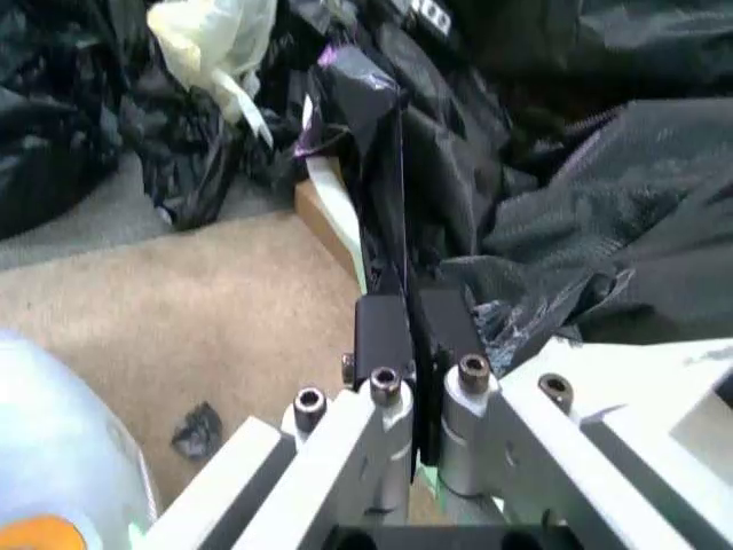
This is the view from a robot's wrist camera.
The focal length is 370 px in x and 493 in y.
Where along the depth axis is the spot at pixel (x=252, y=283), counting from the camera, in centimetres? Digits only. 69.9
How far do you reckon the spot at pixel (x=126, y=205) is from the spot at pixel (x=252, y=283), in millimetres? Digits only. 325
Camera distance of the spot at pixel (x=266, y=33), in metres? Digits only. 0.889
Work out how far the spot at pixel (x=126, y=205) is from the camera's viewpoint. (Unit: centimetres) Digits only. 78.0
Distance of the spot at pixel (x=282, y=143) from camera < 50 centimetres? no
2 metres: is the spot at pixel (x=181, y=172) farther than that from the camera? no
